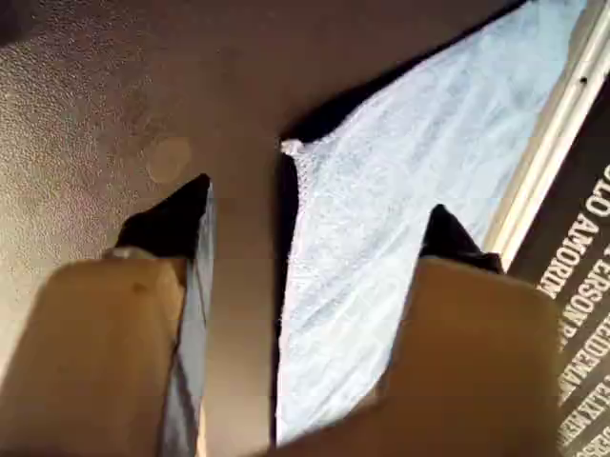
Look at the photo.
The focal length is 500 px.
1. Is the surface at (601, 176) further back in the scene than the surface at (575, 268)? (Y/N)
N
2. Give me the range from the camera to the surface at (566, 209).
0.610m
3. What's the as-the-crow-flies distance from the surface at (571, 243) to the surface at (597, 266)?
0.041m
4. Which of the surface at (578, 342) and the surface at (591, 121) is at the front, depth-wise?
the surface at (591, 121)
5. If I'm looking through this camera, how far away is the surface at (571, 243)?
0.630m
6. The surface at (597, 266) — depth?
0.623m
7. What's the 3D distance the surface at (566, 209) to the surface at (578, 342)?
0.218m
